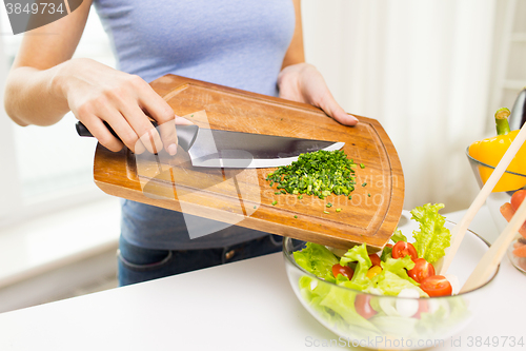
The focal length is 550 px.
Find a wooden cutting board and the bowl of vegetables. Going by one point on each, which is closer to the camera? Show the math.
Wooden cutting board: pixel (251, 182), depth ≈ 72.2 cm
Bowl of vegetables: pixel (390, 286), depth ≈ 57.6 cm
Depths: 57.6 < 72.2
Closer: bowl of vegetables
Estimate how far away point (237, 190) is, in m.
0.70
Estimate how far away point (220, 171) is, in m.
0.73
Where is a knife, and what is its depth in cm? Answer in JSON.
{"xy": [238, 148], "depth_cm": 77.3}
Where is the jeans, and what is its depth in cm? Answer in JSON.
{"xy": [185, 259], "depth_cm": 92.4}
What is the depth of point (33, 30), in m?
0.80
